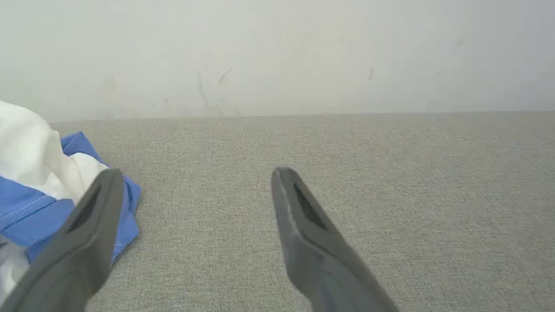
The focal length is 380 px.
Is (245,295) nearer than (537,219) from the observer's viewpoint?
Yes

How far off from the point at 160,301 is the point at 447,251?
0.660 ft

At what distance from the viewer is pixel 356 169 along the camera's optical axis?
37.1cm

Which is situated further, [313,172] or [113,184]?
[313,172]

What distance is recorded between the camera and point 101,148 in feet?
1.260

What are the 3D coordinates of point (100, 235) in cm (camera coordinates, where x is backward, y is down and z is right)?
(-7.7, 1.7, -3.7)

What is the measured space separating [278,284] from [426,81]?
493 millimetres

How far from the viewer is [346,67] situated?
0.606 metres

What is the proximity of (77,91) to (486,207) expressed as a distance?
1.793 feet

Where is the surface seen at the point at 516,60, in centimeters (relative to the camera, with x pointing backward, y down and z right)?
(-64.7, -15.1, 36.9)

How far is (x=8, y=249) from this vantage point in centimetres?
21.6

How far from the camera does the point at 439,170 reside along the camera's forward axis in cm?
37.9

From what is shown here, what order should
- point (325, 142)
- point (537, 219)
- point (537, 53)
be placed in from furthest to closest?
point (537, 53) → point (325, 142) → point (537, 219)

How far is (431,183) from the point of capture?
0.360 meters

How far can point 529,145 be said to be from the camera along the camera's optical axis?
439 millimetres

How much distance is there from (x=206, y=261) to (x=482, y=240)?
0.200 meters

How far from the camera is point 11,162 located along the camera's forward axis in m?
0.227

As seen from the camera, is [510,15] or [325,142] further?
[510,15]

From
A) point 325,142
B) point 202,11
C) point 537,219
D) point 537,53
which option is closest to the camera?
point 537,219

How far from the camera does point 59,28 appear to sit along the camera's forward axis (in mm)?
493

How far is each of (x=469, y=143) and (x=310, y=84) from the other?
0.254m

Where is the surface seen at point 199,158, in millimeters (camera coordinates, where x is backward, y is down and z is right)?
(-374, 3, -78)

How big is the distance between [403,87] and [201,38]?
0.332m
